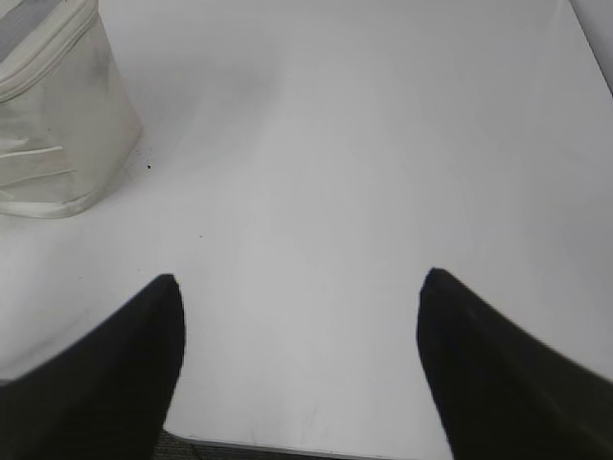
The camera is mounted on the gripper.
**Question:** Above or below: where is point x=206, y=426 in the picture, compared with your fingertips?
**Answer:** below

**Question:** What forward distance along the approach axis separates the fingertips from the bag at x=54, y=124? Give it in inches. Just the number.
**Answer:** 9.4

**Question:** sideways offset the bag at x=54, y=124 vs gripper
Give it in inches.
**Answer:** left: 6.8

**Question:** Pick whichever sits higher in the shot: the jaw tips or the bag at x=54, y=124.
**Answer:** the bag at x=54, y=124

